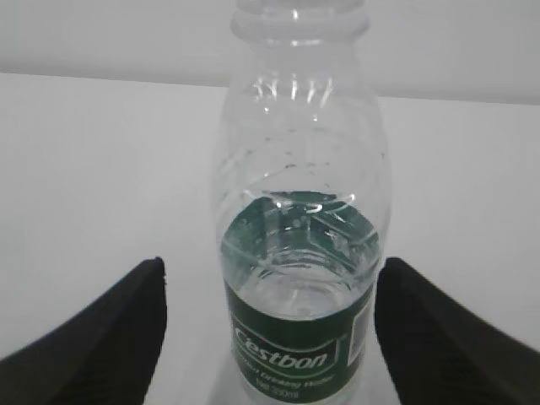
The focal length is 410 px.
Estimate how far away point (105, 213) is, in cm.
28.4
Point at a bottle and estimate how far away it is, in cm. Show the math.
Position in the image: (300, 180)
Opposite edges: (213, 202), (389, 202)
Apparent size = 389 - 213 = 176 px
Real size ≈ 12.2 cm
Distance = focal length · real size / apparent size = 410 · 12.2 / 176 = 28.4 cm
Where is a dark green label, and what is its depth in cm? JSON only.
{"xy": [299, 362], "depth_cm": 13.9}
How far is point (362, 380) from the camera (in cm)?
18.8
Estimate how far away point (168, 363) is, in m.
0.198
